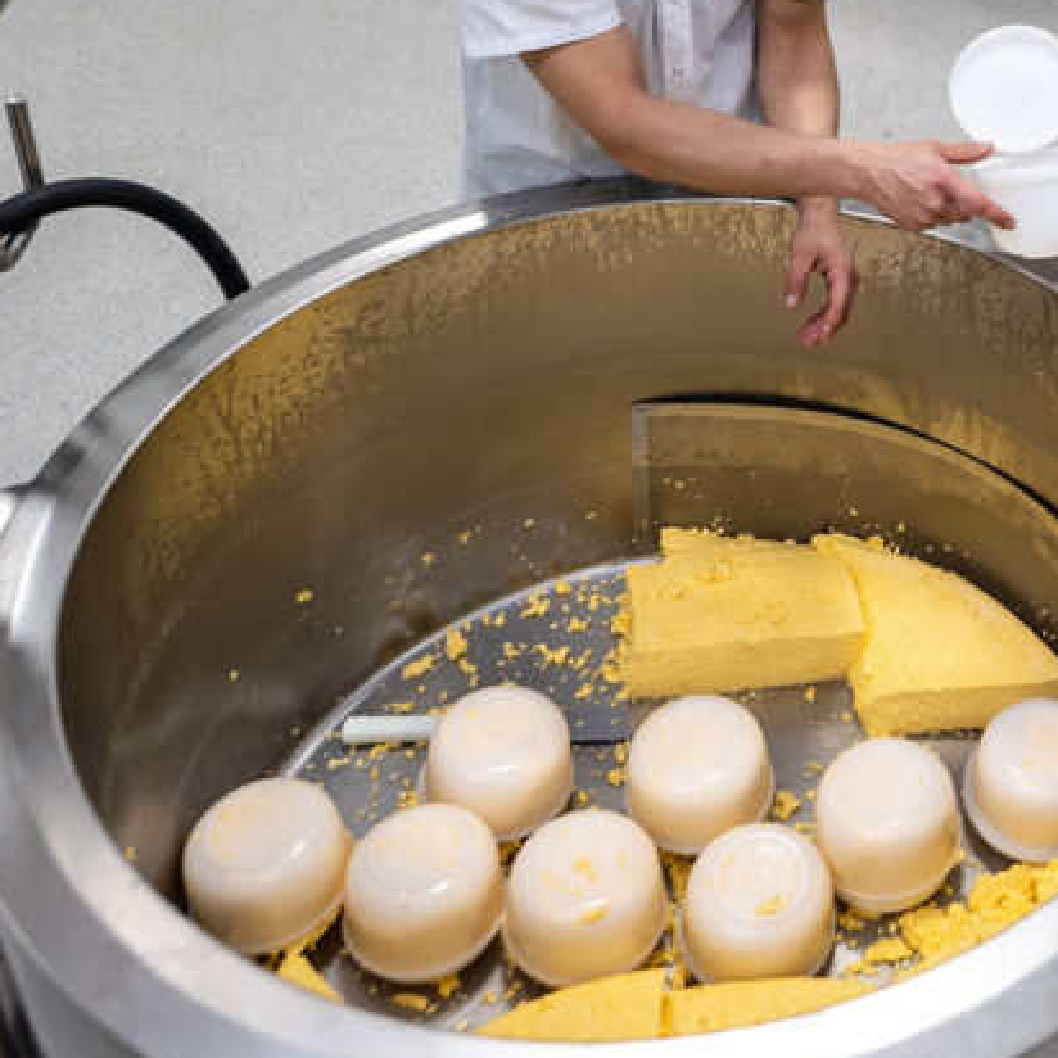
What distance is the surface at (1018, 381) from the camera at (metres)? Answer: about 2.20 m
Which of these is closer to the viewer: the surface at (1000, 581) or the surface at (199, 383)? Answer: the surface at (199, 383)
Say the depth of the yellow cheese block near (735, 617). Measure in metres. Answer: about 2.27 m
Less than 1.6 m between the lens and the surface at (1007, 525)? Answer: nope
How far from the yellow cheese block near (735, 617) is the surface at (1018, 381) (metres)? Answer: about 0.38 m
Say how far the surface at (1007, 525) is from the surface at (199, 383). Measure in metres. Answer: about 0.83 m
